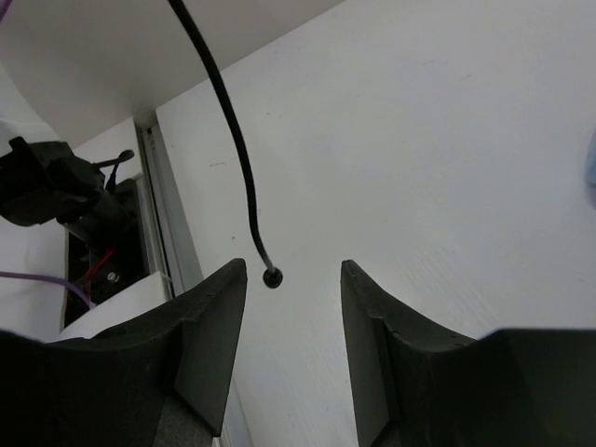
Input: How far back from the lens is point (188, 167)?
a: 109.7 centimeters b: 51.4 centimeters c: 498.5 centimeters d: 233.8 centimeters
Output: b
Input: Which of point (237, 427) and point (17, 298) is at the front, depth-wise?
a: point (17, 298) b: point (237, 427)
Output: b
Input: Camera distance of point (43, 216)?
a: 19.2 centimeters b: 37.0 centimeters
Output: b
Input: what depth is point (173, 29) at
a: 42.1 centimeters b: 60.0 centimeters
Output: b
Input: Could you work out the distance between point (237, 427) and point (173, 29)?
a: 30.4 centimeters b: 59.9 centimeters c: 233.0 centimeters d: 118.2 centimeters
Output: b
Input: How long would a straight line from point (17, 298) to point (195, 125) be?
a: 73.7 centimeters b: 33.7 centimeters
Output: b
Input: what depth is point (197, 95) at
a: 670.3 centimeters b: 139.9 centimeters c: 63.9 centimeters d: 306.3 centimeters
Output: c
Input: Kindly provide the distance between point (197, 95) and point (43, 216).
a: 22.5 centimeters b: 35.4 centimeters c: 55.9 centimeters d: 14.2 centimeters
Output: b
